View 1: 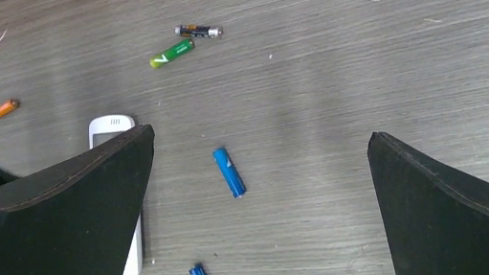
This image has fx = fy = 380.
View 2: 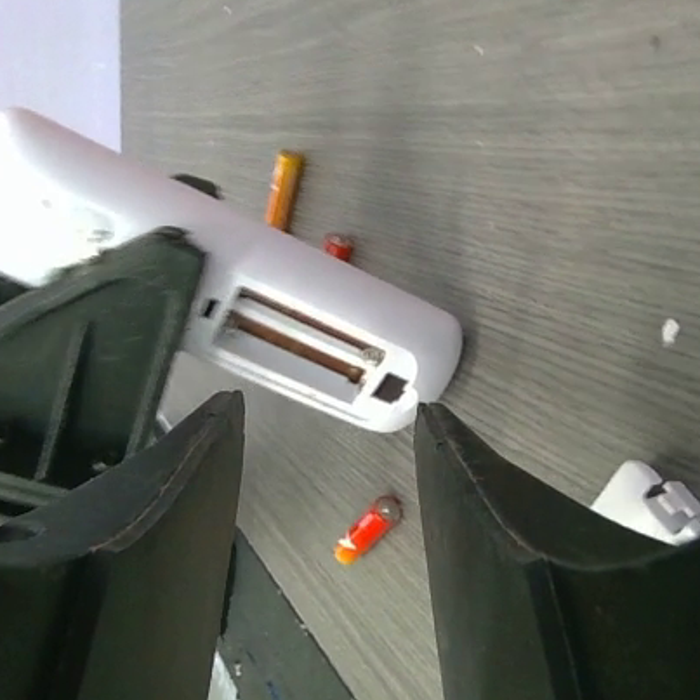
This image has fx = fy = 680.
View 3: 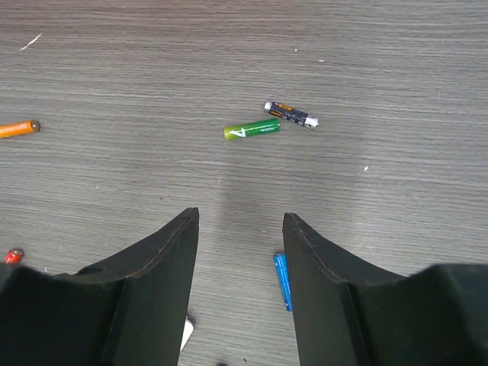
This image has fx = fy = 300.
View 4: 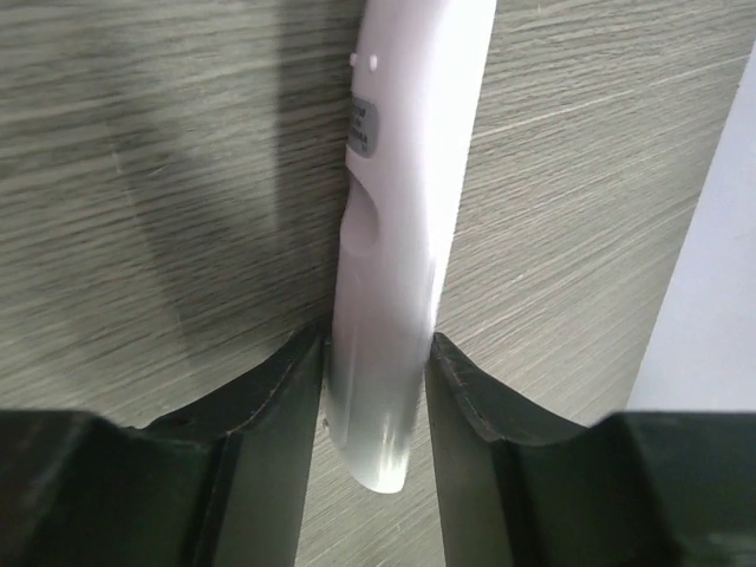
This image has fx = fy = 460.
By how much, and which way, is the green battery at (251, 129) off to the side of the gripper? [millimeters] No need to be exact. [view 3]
right: 7mm
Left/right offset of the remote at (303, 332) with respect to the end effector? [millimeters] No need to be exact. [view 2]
left: 7mm
